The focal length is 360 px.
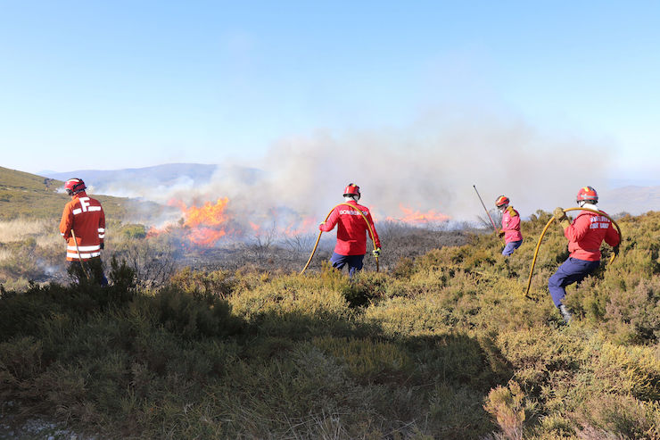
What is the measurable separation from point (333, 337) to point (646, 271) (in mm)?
4813

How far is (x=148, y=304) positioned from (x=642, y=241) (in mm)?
8520

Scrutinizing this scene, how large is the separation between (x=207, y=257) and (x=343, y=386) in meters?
13.5

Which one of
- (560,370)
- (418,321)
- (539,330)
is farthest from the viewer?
(418,321)

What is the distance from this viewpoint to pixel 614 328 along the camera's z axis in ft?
14.9

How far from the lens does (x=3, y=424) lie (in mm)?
2783

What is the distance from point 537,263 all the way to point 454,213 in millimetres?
30613

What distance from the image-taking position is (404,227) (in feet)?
63.9

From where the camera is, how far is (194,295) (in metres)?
4.88

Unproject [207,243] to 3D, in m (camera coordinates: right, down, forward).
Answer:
(-6.53, 1.23, 19.30)

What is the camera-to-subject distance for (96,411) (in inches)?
109

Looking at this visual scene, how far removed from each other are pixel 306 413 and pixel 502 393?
5.28 feet

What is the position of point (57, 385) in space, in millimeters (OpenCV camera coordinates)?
(-2156, 1305, 2867)

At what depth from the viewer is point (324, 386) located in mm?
3025

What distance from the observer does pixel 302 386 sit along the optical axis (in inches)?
116

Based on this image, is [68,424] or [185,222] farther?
[185,222]

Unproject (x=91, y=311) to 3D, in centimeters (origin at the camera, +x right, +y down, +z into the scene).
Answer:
(-278, 107, 422)

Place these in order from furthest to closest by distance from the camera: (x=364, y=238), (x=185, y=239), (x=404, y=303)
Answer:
1. (x=185, y=239)
2. (x=364, y=238)
3. (x=404, y=303)

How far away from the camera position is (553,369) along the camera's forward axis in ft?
11.5

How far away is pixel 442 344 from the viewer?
4297 mm

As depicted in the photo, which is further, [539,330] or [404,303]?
[404,303]

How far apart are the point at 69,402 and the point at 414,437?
8.71 ft

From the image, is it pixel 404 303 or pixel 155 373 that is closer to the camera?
pixel 155 373
